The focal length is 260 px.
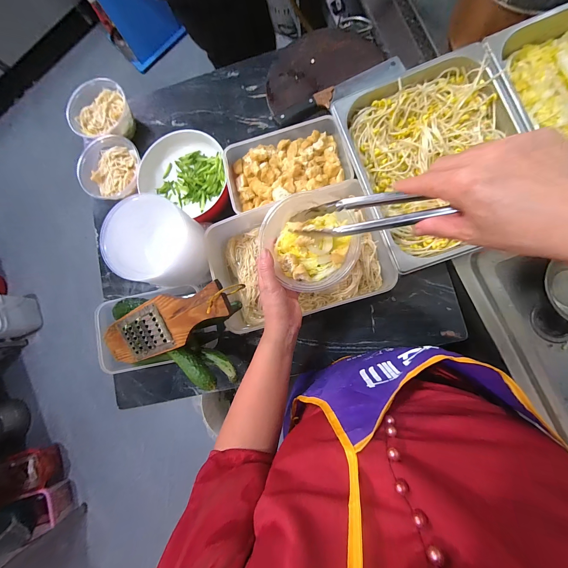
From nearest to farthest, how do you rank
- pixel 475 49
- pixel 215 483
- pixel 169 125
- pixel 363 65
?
1. pixel 215 483
2. pixel 475 49
3. pixel 363 65
4. pixel 169 125

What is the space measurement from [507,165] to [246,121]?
58.8cm

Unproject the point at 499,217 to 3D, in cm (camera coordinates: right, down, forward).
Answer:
(14.9, -4.6, 17.7)

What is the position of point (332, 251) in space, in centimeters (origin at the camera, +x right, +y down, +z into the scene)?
(7.4, -4.9, 38.9)

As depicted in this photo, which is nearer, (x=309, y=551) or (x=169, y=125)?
(x=309, y=551)

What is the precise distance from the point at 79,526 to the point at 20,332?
1.165 metres

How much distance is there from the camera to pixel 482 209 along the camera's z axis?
183mm

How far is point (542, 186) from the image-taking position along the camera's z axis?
162 millimetres

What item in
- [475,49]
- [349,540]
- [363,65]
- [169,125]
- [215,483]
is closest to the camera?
[349,540]

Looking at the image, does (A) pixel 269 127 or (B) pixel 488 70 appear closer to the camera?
(B) pixel 488 70

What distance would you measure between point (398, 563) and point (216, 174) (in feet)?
2.068

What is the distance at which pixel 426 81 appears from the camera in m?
0.455

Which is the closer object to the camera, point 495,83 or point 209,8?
point 495,83

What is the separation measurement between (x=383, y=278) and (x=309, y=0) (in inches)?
43.85

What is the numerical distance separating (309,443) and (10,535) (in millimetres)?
1968

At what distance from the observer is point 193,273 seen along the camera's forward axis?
48.4 centimetres

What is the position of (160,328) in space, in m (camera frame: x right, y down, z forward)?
(-0.195, 0.070, 0.404)

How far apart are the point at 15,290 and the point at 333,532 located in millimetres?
1853

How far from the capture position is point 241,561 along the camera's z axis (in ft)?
0.613

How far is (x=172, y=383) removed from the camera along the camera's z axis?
1.785ft

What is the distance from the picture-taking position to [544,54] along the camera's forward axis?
44.7cm

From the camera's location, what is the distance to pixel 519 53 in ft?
1.540

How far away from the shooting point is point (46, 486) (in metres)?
1.317
